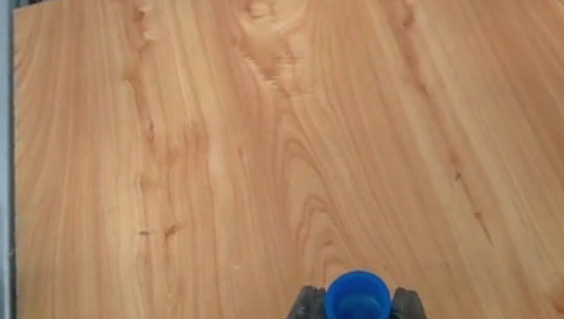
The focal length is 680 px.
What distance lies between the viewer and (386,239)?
354 mm

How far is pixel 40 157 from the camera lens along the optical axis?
440 millimetres

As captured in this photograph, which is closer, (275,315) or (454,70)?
(275,315)

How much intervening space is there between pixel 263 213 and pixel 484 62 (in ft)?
0.532

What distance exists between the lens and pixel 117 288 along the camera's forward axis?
376mm

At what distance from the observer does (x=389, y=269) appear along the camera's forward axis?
34.4 centimetres

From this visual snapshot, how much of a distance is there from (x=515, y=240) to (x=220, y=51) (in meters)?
0.228

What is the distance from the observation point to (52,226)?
1.340ft

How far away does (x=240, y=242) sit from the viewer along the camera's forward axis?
374 mm

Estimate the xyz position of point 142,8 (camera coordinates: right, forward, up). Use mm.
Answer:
(-92, 496, 102)

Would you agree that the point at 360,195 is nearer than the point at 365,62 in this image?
Yes

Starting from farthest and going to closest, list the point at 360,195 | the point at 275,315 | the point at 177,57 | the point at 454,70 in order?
the point at 177,57 > the point at 454,70 > the point at 360,195 > the point at 275,315

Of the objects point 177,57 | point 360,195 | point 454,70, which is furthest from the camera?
point 177,57

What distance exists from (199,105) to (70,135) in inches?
3.21

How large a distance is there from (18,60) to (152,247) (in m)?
0.186

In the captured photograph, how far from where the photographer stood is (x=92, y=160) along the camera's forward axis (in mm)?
430

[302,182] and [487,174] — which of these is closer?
[487,174]

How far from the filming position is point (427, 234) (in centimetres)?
35.0

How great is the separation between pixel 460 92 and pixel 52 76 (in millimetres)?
265

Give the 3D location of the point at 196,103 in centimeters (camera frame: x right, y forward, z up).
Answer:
(-5.0, 43.7, 3.4)

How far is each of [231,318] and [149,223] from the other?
79 millimetres

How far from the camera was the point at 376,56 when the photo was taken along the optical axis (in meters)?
0.427

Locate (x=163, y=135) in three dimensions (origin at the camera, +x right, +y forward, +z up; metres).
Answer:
(-0.069, 0.429, 0.014)
